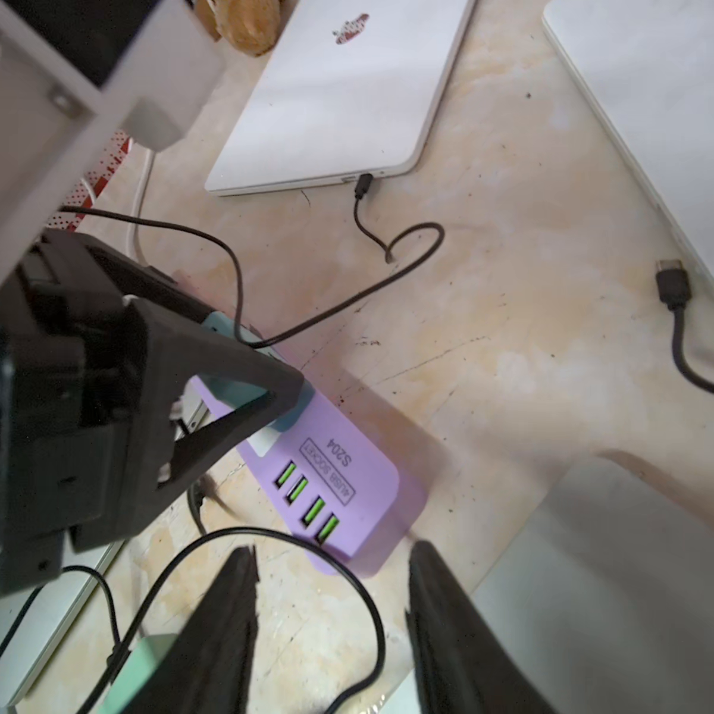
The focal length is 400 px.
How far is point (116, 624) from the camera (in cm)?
22.3
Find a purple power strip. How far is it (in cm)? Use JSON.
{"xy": [376, 501], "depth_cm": 15.4}
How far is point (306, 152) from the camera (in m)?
0.309
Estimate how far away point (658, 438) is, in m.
0.143
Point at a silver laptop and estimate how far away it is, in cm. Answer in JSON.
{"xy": [337, 117], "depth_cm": 30.6}
